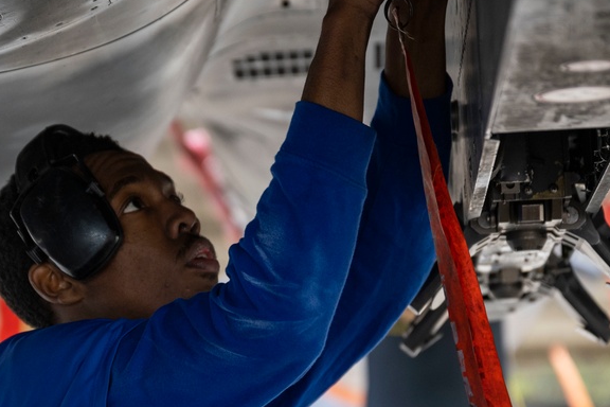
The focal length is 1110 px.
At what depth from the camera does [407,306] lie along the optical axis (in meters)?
1.80

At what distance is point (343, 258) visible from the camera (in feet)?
4.40

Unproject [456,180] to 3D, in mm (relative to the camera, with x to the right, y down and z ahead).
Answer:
(219, -33, 1596)

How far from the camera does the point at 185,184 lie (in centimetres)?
937

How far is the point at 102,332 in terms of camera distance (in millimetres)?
1507

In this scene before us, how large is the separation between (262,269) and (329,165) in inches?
5.9

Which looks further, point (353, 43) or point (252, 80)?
point (252, 80)

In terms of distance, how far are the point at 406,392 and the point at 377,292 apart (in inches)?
59.7

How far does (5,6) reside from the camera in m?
1.63

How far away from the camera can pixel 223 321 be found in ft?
4.41

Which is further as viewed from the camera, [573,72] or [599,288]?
[599,288]

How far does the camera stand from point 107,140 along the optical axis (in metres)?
1.85

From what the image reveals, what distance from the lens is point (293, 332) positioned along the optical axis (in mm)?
1328

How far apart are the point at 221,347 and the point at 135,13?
73cm

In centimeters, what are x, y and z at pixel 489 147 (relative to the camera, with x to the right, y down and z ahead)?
(21, -6, 128)

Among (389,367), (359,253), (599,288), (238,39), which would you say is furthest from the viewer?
(599,288)

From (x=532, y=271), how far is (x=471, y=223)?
13.3 inches

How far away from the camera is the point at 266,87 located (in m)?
2.86

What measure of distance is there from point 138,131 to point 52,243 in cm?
87

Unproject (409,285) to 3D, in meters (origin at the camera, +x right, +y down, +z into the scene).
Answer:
(0.16, 0.13, 1.75)

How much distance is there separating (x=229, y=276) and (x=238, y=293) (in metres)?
0.04

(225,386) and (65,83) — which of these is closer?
(225,386)

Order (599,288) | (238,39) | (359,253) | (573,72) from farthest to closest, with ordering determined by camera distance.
1. (599,288)
2. (238,39)
3. (359,253)
4. (573,72)
